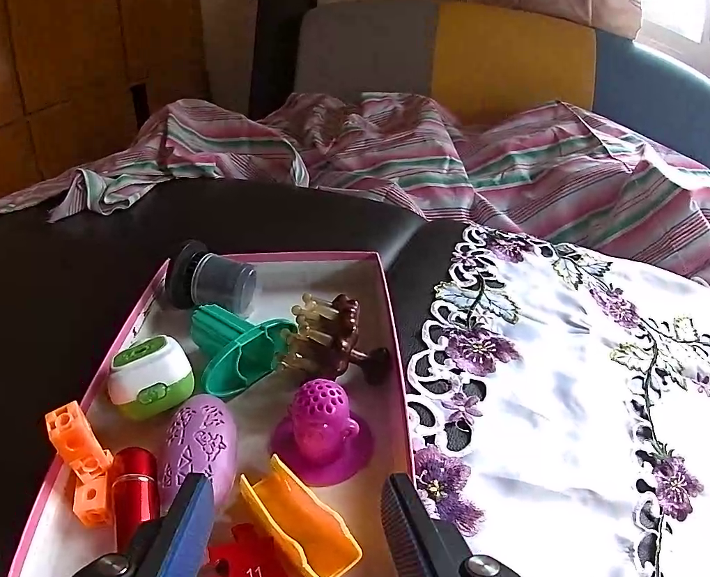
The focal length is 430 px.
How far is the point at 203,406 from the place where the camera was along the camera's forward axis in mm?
217

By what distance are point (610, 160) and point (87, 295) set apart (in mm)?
776

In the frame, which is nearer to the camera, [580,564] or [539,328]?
[580,564]

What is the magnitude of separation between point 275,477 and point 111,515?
0.09 metres

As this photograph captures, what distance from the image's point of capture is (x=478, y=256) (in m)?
0.43

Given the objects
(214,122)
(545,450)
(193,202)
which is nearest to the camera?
(545,450)

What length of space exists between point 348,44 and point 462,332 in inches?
37.03

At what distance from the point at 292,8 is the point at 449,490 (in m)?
1.29

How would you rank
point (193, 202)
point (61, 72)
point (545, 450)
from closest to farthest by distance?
point (545, 450)
point (193, 202)
point (61, 72)

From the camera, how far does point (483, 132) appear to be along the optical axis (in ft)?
2.57

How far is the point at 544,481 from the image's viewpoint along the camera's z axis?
22.0 cm

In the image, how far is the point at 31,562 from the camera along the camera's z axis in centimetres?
13.0

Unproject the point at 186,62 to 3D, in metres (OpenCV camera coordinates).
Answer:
(-0.550, -0.831, 1.286)

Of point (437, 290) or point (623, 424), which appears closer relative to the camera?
point (623, 424)

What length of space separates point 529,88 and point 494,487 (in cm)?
91.1

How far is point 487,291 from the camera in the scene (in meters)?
0.38

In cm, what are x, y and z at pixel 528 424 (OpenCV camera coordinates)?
(11.7, 8.4, 25.7)

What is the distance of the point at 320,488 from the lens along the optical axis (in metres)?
0.21

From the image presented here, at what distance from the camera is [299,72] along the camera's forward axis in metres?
1.06

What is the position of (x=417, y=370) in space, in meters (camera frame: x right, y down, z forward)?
(0.043, 0.055, 0.290)

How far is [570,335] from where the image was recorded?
34.0cm

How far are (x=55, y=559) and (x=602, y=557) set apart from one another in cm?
30.2

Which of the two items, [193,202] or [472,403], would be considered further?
[193,202]
